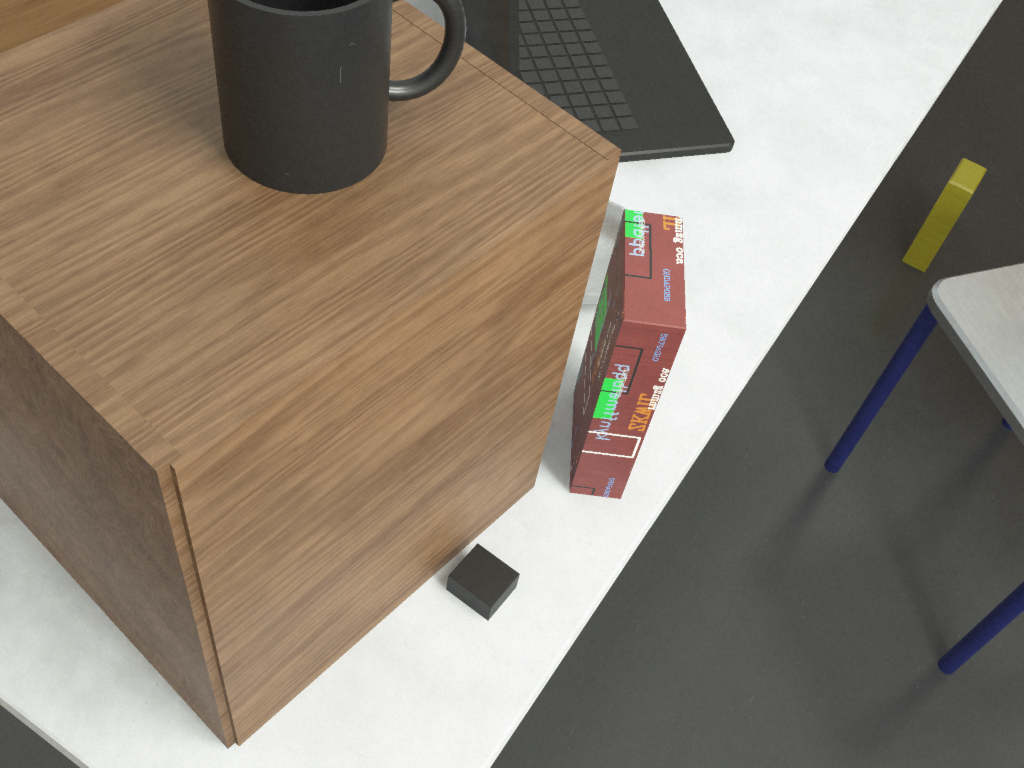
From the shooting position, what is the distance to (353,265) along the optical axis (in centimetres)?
49.1

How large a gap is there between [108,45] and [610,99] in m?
0.593

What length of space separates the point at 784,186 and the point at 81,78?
0.680 metres

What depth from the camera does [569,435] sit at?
0.836 meters

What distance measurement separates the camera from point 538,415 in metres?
0.710

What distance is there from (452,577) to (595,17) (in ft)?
2.173

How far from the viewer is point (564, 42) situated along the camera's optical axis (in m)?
1.106

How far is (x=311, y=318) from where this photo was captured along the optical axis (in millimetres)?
470

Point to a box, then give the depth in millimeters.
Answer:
[628, 352], 672 millimeters

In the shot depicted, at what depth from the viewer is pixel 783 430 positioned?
196.6cm

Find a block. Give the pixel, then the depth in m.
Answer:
(482,581), 0.731 m

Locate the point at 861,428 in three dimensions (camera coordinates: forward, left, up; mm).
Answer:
(1815, -574, -73)

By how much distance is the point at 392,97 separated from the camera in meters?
0.526

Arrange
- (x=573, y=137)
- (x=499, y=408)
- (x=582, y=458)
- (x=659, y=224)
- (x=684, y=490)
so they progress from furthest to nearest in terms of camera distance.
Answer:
(x=684, y=490) → (x=582, y=458) → (x=659, y=224) → (x=499, y=408) → (x=573, y=137)

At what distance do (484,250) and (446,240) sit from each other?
0.71 inches

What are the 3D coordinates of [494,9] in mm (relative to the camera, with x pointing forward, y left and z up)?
(913, 14, 310)

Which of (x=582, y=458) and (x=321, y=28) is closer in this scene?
(x=321, y=28)

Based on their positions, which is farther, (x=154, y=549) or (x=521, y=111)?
(x=521, y=111)

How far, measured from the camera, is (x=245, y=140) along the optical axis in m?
0.497
